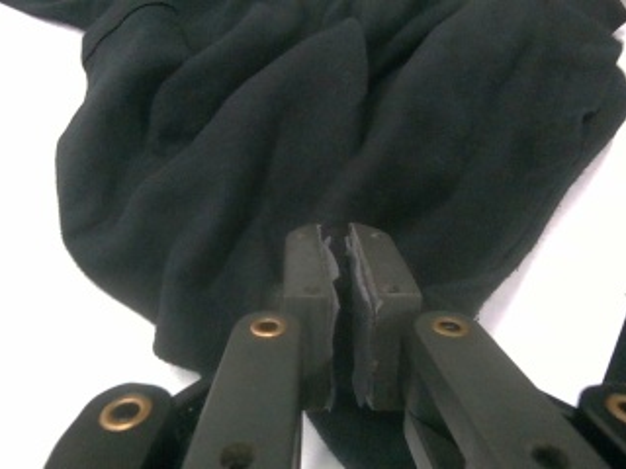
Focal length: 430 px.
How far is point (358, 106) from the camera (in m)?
0.162
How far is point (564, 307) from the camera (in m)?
0.161
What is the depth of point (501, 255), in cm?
14.9
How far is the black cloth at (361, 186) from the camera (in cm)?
16.5
